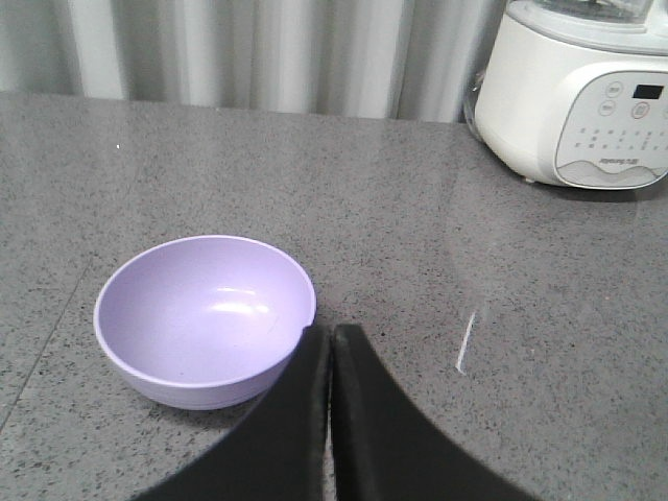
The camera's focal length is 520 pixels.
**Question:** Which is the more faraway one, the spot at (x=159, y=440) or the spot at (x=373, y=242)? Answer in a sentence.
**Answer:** Comparing how far the spot at (x=159, y=440) and the spot at (x=373, y=242) are from the camera, the farther is the spot at (x=373, y=242).

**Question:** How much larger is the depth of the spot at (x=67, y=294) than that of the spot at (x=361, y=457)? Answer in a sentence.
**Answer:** With the spot at (x=361, y=457) set to zero depth, the spot at (x=67, y=294) sits at 0.328 meters.

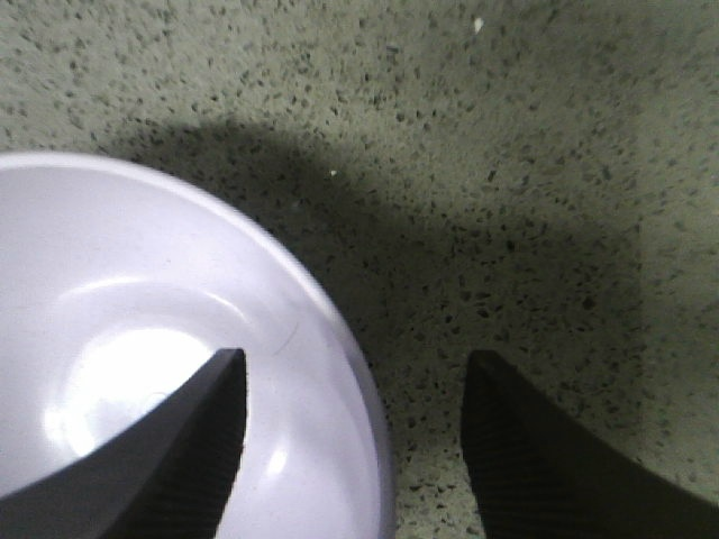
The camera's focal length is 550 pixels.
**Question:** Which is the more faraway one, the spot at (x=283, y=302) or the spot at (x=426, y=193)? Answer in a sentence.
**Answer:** Comparing how far the spot at (x=283, y=302) and the spot at (x=426, y=193) are from the camera, the farther is the spot at (x=426, y=193).

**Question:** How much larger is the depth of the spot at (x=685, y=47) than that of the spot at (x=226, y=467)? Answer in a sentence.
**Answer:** With the spot at (x=226, y=467) set to zero depth, the spot at (x=685, y=47) sits at 0.056 meters.

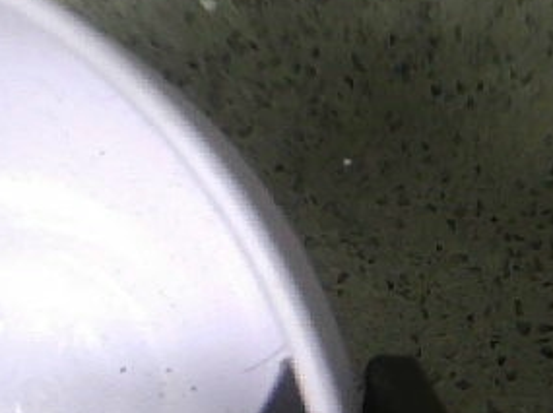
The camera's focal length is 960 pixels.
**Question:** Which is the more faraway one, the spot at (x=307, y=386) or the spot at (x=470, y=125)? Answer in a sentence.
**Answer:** Comparing how far the spot at (x=307, y=386) and the spot at (x=470, y=125) are from the camera, the farther is the spot at (x=470, y=125).

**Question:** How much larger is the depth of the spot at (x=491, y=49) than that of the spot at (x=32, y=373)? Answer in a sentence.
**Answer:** With the spot at (x=32, y=373) set to zero depth, the spot at (x=491, y=49) sits at 0.047 meters.

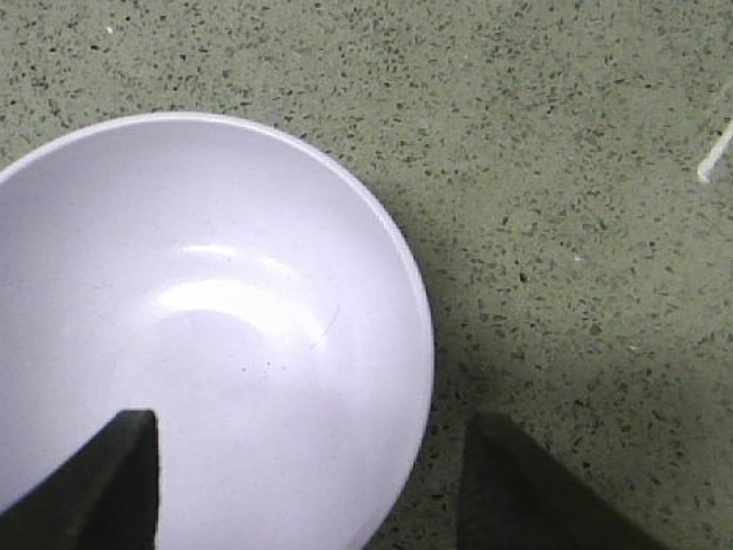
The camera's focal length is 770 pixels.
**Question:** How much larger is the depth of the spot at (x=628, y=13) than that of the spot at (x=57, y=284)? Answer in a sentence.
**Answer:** With the spot at (x=57, y=284) set to zero depth, the spot at (x=628, y=13) sits at 0.078 meters.

